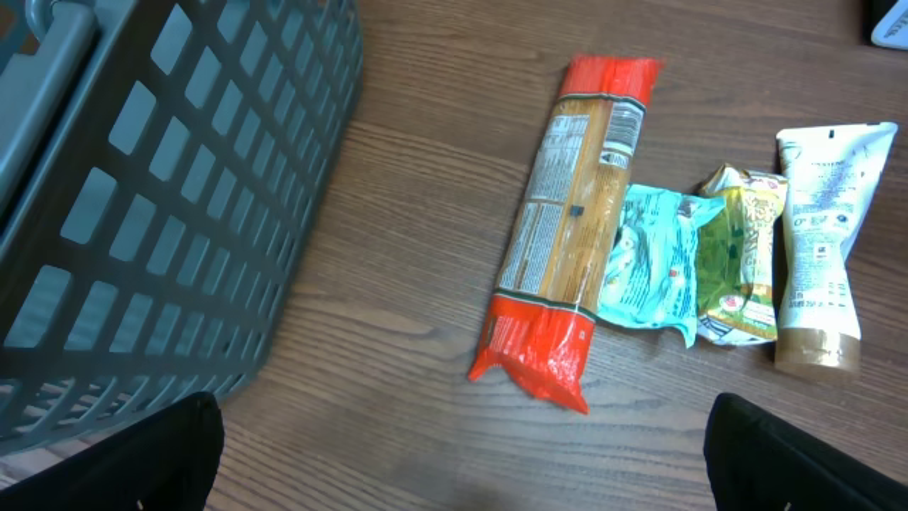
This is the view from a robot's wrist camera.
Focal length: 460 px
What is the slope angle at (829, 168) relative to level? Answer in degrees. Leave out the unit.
37
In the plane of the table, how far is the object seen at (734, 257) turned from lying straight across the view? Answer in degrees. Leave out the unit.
76
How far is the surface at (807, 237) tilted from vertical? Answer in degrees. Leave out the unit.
38
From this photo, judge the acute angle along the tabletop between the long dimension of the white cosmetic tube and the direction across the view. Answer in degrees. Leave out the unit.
70
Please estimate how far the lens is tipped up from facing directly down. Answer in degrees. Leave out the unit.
18
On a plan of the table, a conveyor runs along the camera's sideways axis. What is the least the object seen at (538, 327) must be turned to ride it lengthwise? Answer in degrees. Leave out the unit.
74
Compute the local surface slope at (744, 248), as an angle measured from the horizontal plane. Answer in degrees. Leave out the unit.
48
